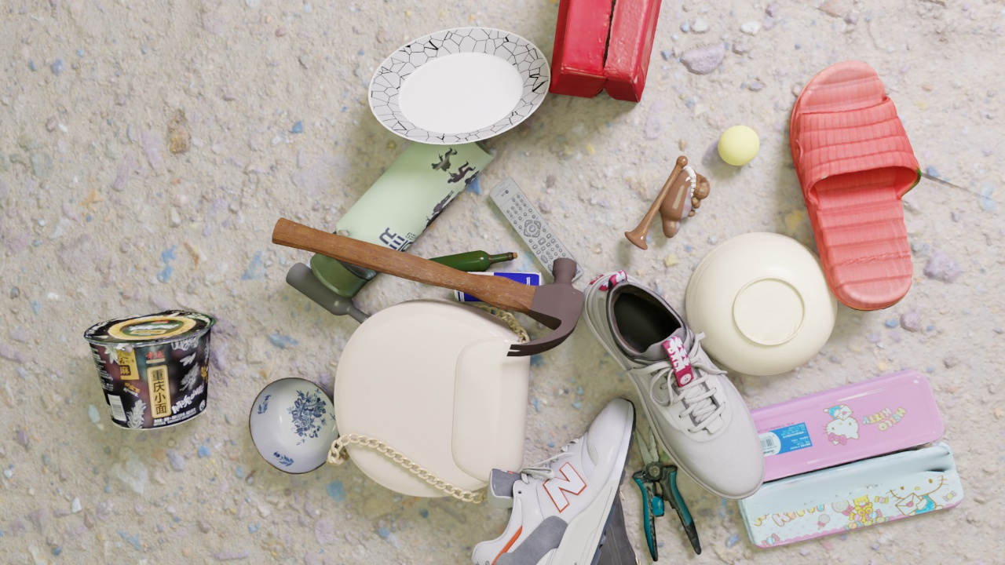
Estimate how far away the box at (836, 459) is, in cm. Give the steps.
Edge pixels: (737, 504), (951, 450)
Real size across the line of sight ~ 22.6 cm
Size in the image = sqrt((951 - 737)**2 + (504 - 450)**2) = 221 px
Focal length ~ 720 px
Distance = focal length * real size / size in the image = 720 * 22.6 / 221 = 73.6 cm
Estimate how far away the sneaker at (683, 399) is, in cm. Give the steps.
Edge pixels: (609, 273), (746, 498)
Real size across the line of sight ~ 25.5 cm
Size in the image = sqrt((746 - 609)**2 + (498 - 273)**2) = 263 px
Distance = focal length * real size / size in the image = 720 * 25.5 / 263 = 69.8 cm
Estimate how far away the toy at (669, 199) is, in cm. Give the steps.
Edge pixels: (695, 171), (641, 249)
Real size across the line of sight ~ 9.8 cm
Size in the image = sqrt((695 - 641)**2 + (249 - 171)**2) = 95 px
Distance = focal length * real size / size in the image = 720 * 9.8 / 95 = 74.3 cm
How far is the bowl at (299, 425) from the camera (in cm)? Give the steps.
Edge pixels: (293, 377), (293, 473)
Real size across the line of sight ~ 11.4 cm
Size in the image = 473 - 377 = 96 px
Distance = focal length * real size / size in the image = 720 * 11.4 / 96 = 85.5 cm
